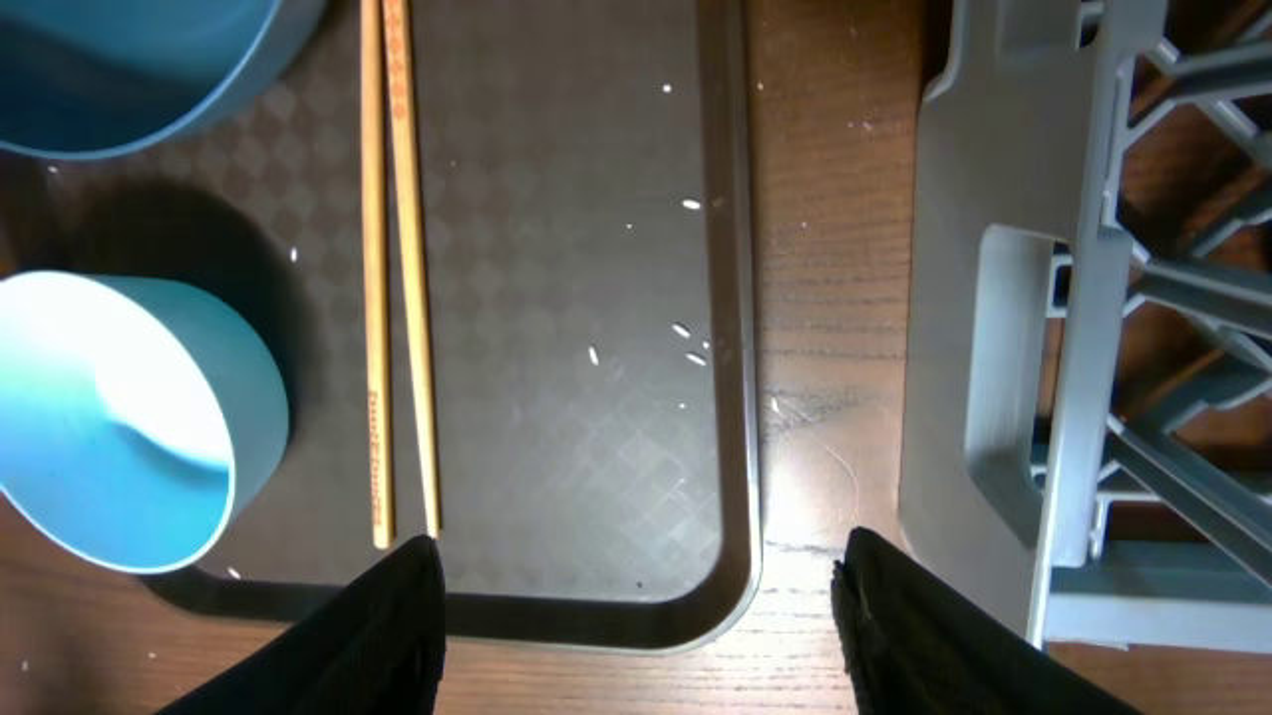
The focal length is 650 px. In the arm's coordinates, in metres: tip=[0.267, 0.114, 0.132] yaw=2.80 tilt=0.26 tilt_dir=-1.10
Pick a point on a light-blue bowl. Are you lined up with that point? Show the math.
Light-blue bowl: at (144, 400)
Spot straight below the gripper: (708, 355)
Error right in the picture ≈ -0.248 m
Error up in the picture ≈ -0.034 m
Picture right, in the arm's axes = (cos(yaw), sin(yaw)) = (cos(2.80), sin(2.80)) = (-0.942, 0.335)
Picture up, in the arm's axes = (-sin(yaw), cos(yaw)) = (-0.335, -0.942)
Move = error right · picture right + error up · picture up = -0.248 · (-0.942, 0.335) + (-0.034) · (-0.335, -0.942) = (0.245, -0.051) m
Goal = tip + move = (0.267, 0.114) + (0.245, -0.051) = (0.512, 0.063) m
Length of the move = √(0.245² + (-0.051)²) = 0.250 m
Lined up (within 0.02 m)? 0.250 ≥ 0.02, so no
